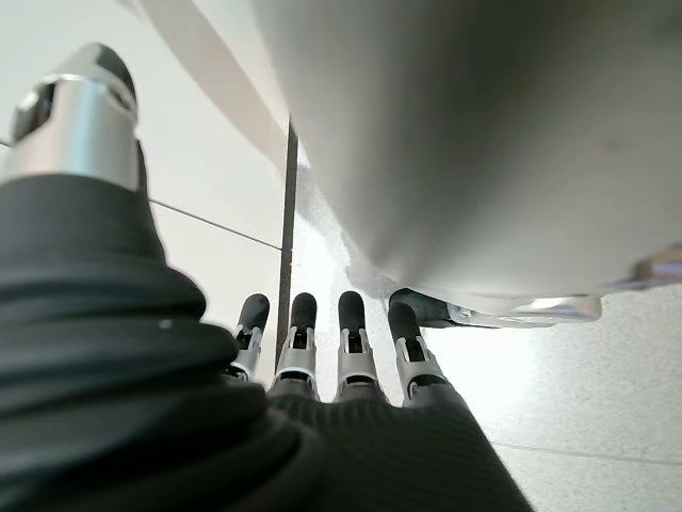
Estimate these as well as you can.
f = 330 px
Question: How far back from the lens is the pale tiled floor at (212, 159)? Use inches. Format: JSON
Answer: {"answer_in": 16.6}

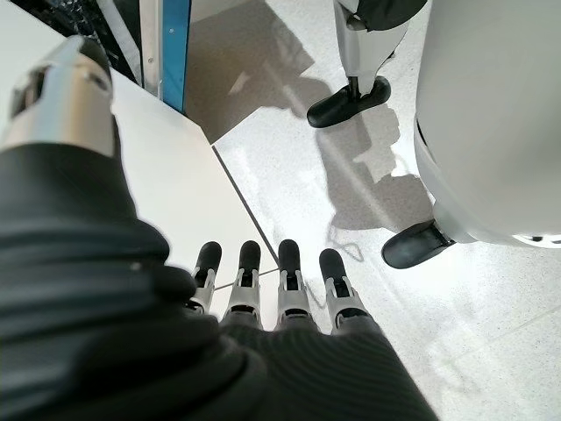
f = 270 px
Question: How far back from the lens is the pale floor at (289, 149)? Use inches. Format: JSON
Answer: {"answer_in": 25.3}

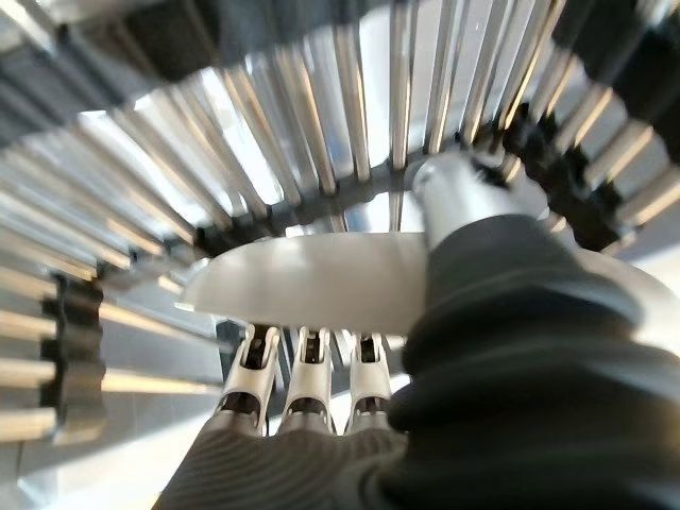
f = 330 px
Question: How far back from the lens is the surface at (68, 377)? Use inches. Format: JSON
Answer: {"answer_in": 4.3}

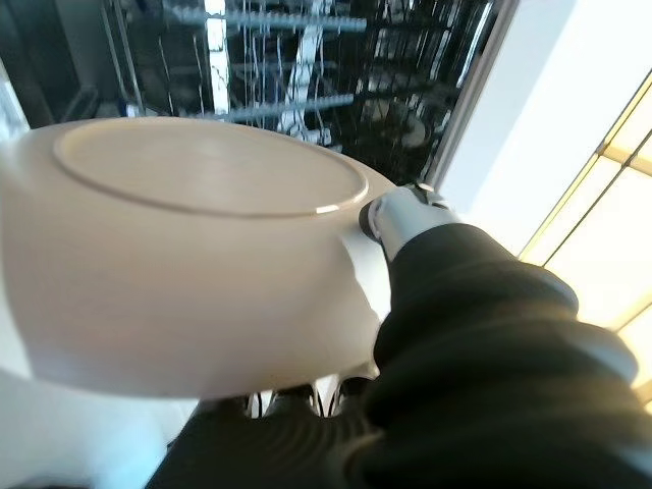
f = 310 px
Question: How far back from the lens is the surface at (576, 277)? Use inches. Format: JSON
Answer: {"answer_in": 31.9}

